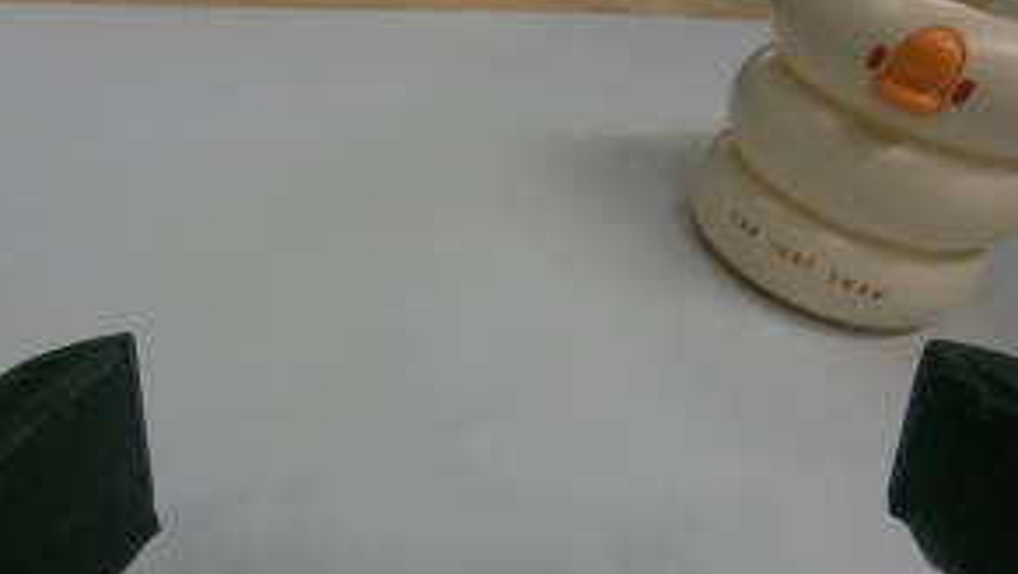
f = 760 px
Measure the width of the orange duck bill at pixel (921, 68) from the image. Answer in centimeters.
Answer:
1.6
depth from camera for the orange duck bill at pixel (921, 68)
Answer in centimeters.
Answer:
19.5
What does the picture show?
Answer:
A cream-colored, tiered object with an orange beak and small eyes sits on a pale surface, with two dark gripper fingers at the lower corners.
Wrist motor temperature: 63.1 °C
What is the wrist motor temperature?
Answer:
The wrist motor temperature is 63.1 °C.
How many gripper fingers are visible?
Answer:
Two gripper fingers.
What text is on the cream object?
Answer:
It reads "THE JUDY SWAN" in reddish-brown letters.
